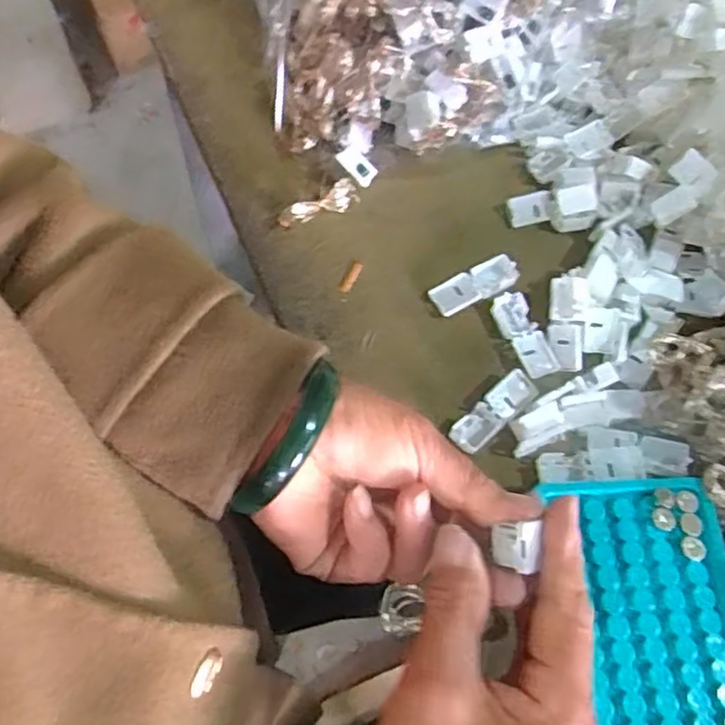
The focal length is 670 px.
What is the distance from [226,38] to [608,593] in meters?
0.445

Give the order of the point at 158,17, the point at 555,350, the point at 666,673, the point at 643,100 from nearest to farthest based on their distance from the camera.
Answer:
1. the point at 666,673
2. the point at 555,350
3. the point at 643,100
4. the point at 158,17

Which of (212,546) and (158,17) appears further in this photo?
(158,17)

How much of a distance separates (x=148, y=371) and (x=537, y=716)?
0.182 metres

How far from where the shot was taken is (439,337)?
405 mm

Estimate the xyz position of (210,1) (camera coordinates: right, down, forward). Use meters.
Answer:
(-0.115, -0.272, 0.505)

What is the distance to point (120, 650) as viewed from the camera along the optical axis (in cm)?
20.3

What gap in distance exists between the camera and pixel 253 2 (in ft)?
1.611

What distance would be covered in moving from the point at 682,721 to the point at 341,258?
302mm

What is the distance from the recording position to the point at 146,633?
0.675 feet

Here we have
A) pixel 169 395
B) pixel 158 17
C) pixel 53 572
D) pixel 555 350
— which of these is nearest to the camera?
pixel 53 572

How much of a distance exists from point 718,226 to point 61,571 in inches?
15.60

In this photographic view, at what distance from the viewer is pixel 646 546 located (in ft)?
1.129

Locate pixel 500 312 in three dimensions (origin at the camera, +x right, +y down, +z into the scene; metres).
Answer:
(0.084, -0.031, 0.407)

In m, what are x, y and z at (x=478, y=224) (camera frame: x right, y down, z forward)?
(0.077, -0.091, 0.441)

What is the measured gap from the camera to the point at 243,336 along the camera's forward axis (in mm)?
267

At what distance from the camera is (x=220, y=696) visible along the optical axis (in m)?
0.242

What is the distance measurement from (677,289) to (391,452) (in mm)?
249

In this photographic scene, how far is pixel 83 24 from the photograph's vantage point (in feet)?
4.493

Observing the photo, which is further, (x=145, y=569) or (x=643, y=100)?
(x=643, y=100)

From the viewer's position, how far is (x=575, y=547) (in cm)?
25.4

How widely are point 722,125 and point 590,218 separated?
9.2 centimetres

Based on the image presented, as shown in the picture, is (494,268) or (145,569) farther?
(494,268)
